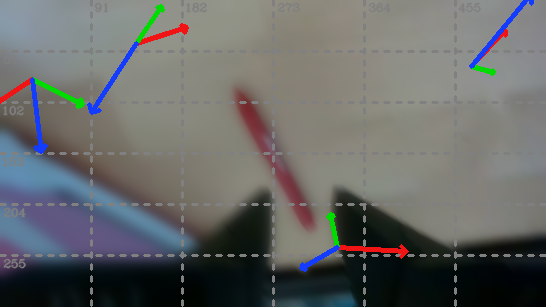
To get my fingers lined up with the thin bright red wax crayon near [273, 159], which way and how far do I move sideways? 0.01 meters to the left.
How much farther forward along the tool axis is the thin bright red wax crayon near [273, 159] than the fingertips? 0.05 meters.
